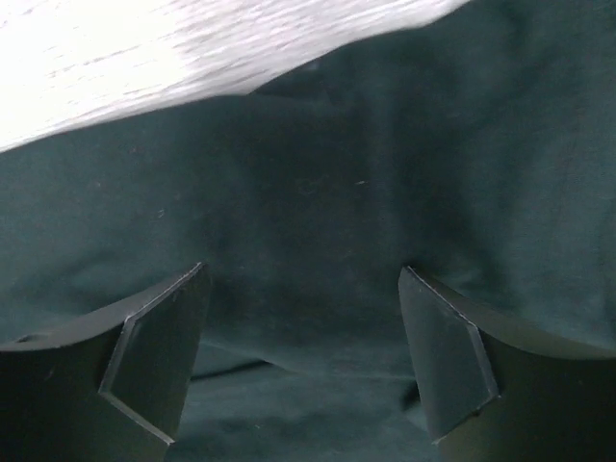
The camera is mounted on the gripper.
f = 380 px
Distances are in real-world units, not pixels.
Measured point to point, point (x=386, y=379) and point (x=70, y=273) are 0.15 m apart.
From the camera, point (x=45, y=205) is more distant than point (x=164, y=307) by 0.06 m.
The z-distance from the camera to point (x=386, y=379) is 0.17 m.
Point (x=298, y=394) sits 0.18 m from the camera.
